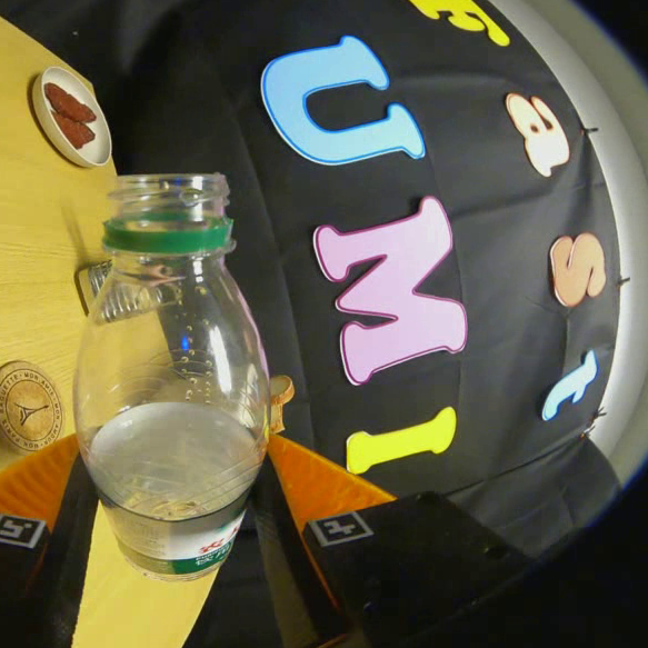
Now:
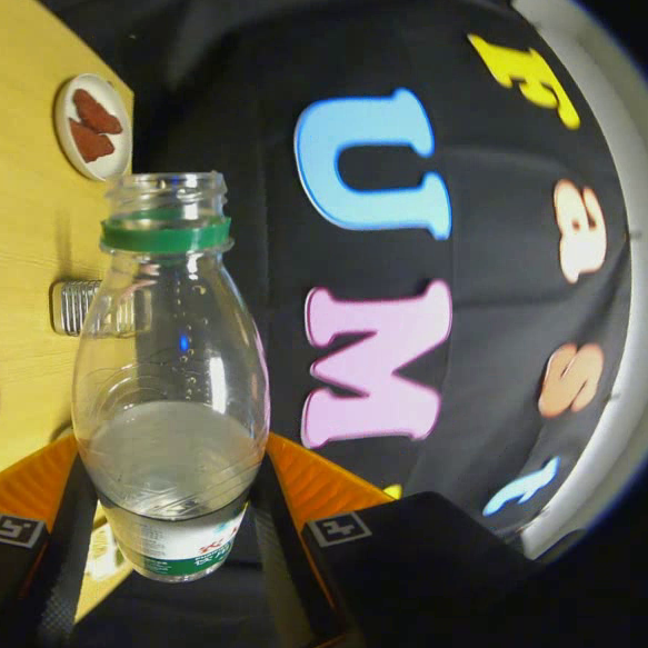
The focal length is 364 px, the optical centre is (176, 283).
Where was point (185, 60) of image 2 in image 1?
[130, 42]
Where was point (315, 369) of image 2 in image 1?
[339, 304]
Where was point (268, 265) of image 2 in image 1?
[268, 214]
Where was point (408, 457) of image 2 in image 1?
[452, 373]
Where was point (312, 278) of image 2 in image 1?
[313, 218]
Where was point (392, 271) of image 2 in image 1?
[384, 196]
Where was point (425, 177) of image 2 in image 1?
[388, 108]
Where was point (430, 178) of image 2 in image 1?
[394, 108]
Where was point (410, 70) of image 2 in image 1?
[348, 19]
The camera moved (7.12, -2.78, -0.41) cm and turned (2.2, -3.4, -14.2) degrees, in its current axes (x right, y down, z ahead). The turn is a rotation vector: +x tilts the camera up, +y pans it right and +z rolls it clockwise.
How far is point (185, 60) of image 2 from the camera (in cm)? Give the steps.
Match in image 1: (130, 42)
Lens distortion: too large to triangulate
Depth by eye ~ 69.8 cm
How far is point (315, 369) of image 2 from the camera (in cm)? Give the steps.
Match in image 1: (339, 304)
Lens distortion: too large to triangulate
Depth by eye ~ 62.4 cm
